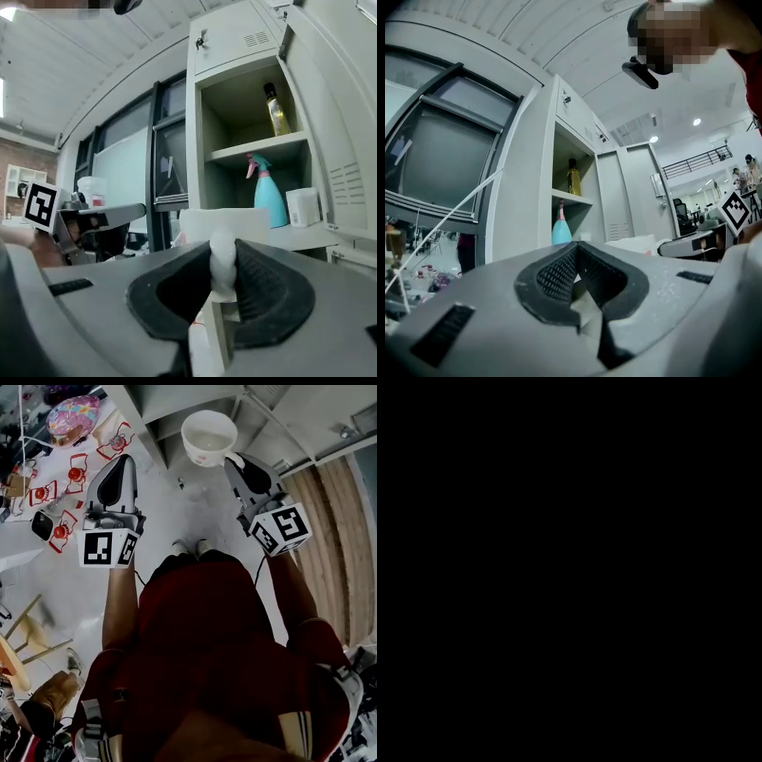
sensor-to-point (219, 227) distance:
5 in
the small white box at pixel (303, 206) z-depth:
9 in
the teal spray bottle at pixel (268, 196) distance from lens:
13 in
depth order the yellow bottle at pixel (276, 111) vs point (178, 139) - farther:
Point (178, 139)
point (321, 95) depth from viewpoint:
5 in
